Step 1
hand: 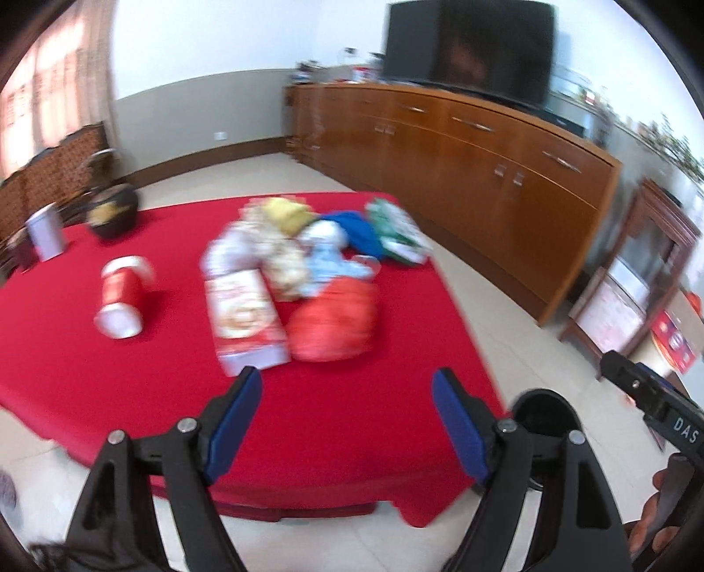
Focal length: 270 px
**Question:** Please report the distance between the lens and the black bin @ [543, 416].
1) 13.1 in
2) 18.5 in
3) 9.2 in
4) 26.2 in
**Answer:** 2

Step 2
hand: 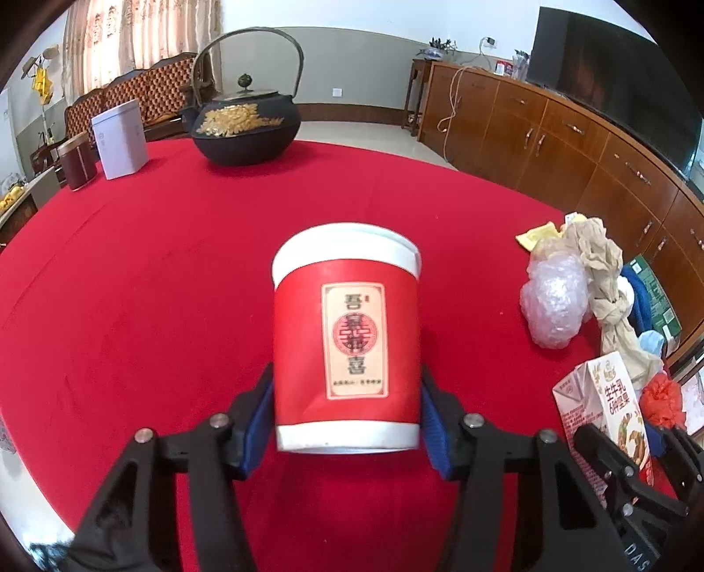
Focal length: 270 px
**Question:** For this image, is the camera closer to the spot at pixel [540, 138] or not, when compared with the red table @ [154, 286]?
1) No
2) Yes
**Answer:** 1

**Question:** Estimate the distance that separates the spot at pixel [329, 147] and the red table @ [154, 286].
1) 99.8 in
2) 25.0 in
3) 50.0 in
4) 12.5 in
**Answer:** 4

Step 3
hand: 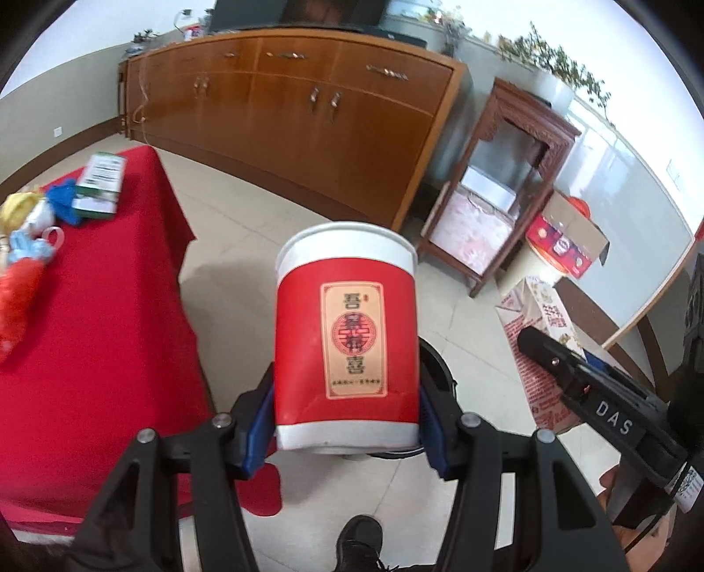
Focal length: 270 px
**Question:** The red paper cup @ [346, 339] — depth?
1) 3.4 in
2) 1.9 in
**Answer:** 1

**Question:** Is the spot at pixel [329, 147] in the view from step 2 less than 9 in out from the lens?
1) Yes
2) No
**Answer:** 2

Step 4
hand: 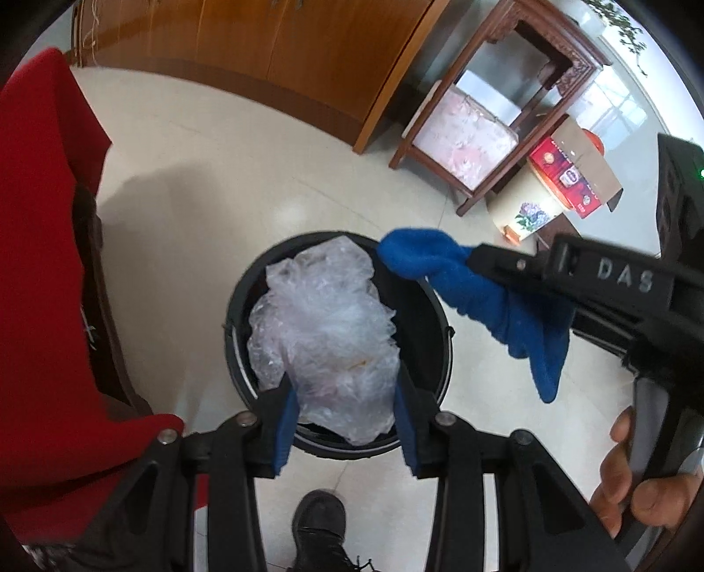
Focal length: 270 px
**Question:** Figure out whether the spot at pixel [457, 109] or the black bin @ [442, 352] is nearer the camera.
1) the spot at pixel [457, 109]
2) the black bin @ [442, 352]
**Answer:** 2

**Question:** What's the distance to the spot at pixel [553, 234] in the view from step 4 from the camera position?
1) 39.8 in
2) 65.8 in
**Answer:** 1

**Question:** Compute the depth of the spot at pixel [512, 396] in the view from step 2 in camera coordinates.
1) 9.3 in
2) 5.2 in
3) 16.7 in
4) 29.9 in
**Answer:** 2

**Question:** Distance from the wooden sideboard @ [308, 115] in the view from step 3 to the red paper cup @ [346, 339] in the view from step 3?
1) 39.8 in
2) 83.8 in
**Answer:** 1

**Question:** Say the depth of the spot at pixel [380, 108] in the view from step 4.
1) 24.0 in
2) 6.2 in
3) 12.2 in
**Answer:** 1

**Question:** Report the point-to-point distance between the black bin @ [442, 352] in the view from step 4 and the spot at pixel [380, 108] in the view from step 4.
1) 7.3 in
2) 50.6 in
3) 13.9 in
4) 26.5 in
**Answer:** 4

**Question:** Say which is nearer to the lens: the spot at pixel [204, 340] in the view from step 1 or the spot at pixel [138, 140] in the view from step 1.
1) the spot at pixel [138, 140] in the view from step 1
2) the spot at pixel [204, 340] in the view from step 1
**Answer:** 2

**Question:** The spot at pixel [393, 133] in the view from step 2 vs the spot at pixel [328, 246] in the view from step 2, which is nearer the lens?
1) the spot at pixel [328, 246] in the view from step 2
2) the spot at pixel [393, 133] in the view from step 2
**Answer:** 1

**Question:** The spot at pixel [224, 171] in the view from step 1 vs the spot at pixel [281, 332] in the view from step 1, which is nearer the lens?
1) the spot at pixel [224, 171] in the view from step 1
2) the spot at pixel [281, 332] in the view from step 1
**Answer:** 2

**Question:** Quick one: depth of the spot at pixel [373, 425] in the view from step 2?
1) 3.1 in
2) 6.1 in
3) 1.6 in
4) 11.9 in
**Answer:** 1

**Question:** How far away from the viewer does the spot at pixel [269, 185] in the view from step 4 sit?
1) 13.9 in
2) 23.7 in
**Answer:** 2

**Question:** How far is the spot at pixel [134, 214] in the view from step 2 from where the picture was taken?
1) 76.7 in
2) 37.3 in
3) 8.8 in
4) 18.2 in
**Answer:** 3

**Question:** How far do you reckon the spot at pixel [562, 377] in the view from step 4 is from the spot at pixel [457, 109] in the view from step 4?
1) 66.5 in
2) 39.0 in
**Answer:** 2

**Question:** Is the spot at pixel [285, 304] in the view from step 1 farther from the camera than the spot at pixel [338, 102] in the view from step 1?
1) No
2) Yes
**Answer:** 1

